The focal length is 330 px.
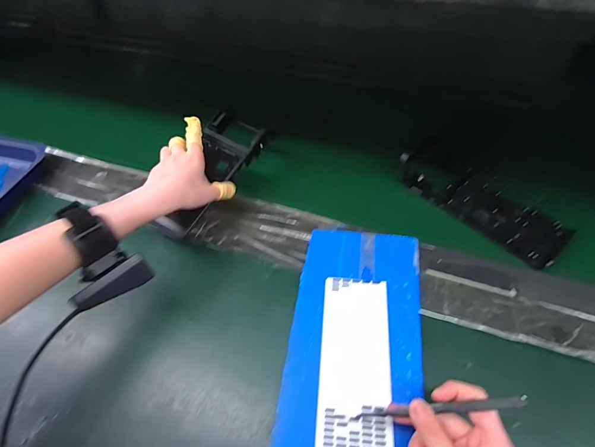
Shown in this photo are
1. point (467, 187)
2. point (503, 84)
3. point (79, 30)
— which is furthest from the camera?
point (79, 30)

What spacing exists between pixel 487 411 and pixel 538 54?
0.71 meters

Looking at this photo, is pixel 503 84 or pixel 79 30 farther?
pixel 79 30

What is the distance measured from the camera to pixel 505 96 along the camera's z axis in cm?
60.1

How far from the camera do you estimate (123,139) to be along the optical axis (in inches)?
56.31

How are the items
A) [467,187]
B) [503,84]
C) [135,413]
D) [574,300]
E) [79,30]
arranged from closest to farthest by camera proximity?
[135,413] → [574,300] → [467,187] → [503,84] → [79,30]

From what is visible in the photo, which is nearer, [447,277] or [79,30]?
[447,277]

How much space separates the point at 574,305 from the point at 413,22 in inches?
28.86

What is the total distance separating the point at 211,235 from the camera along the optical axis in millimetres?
436

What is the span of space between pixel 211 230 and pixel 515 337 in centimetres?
36.5

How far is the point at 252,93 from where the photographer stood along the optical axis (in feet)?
2.37

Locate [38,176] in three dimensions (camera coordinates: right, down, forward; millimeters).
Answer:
(-399, -72, 512)

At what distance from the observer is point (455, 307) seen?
0.35 metres

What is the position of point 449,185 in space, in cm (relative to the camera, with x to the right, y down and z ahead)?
(20.3, -5.0, 44.3)

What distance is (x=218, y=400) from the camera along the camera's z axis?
0.32m

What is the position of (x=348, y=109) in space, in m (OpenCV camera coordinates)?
(0.111, -0.247, 0.720)

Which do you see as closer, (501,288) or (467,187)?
(501,288)

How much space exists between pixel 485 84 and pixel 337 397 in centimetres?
62.5

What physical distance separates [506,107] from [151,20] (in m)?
1.72

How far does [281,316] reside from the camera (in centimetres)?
35.9

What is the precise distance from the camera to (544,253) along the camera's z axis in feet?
1.29

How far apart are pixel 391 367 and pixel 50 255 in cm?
31.6

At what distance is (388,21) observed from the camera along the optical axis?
32.21 inches
